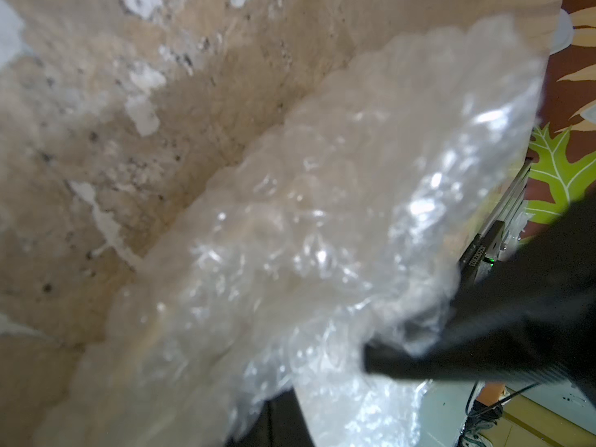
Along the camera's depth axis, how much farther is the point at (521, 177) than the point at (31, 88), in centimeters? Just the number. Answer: 46.0
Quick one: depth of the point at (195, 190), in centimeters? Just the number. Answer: 6.9
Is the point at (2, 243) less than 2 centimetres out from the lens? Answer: no
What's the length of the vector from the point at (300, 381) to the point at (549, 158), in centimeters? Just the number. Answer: 61.5
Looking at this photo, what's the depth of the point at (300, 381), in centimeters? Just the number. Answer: 9.0
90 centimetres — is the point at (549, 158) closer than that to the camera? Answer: yes
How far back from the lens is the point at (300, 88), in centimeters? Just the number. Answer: 8.7
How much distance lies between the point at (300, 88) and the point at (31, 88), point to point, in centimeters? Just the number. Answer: 6.8
